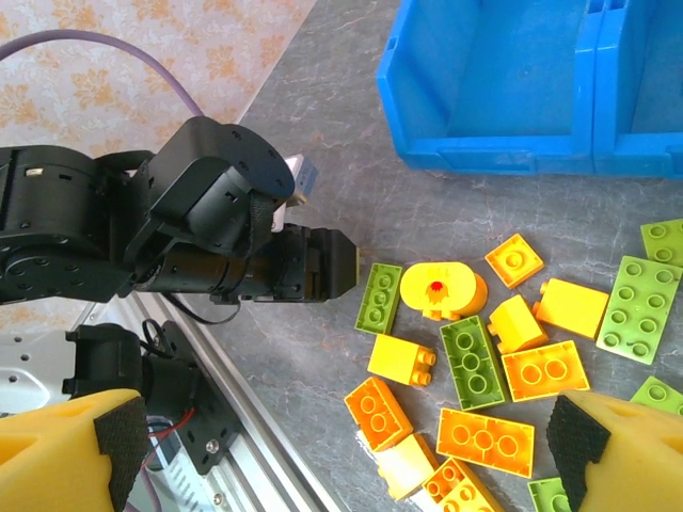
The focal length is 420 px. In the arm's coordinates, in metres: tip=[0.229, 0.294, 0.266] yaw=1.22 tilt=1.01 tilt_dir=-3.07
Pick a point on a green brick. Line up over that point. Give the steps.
Green brick: at (641, 299)
Where the gripper would land: (549, 430)
Gap right in the image ≈ 0.073 m
Gap up in the image ≈ 0.075 m
Image right, in the arm's axes = (cos(yaw), sin(yaw)) = (cos(1.22), sin(1.22)) = (0.344, 0.939)
Image up, in the arm's axes = (-sin(yaw), cos(yaw)) = (-0.939, 0.344)
Move = gap right · image right + gap up · image up = 0.073 · (0.344, 0.939) + 0.075 · (-0.939, 0.344) = (-0.045, 0.094) m
New position = tip + move = (0.229, 0.294) + (-0.045, 0.094) = (0.184, 0.388) m
Length of the move = √((-0.045)² + 0.094²) = 0.104 m
Lined up before the move (within 0.02 m)? 0.104 ≥ 0.02, so no
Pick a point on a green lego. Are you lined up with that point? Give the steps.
Green lego: at (380, 299)
Where the gripper would land: (549, 430)
Gap right in the image ≈ -0.121 m
Gap up in the image ≈ 0.114 m
Image right, in the arm's axes = (cos(yaw), sin(yaw)) = (cos(1.22), sin(1.22)) = (0.344, 0.939)
Image up, in the arm's axes = (-sin(yaw), cos(yaw)) = (-0.939, 0.344)
Move = gap right · image right + gap up · image up = -0.121 · (0.344, 0.939) + 0.114 · (-0.939, 0.344) = (-0.149, -0.074) m
New position = tip + move = (0.229, 0.294) + (-0.149, -0.074) = (0.080, 0.220) m
Length of the move = √((-0.149)² + (-0.074)²) = 0.166 m
Lined up (within 0.02 m)? 0.166 ≥ 0.02, so no
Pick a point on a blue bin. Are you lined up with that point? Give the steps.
Blue bin: at (485, 80)
Where the gripper would land: (549, 430)
Gap right in the image ≈ 0.005 m (measured in the arm's xy plane; from this camera angle, the point appears left of the landing spot)
Gap up in the image ≈ 0.312 m
Image right, in the arm's axes = (cos(yaw), sin(yaw)) = (cos(1.22), sin(1.22)) = (0.344, 0.939)
Image up, in the arm's axes = (-sin(yaw), cos(yaw)) = (-0.939, 0.344)
Move = gap right · image right + gap up · image up = 0.005 · (0.344, 0.939) + 0.312 · (-0.939, 0.344) = (-0.291, 0.112) m
New position = tip + move = (0.229, 0.294) + (-0.291, 0.112) = (-0.062, 0.406) m
Length of the move = √((-0.291)² + 0.112²) = 0.312 m
Lined up (within 0.02 m)? 0.312 ≥ 0.02, so no
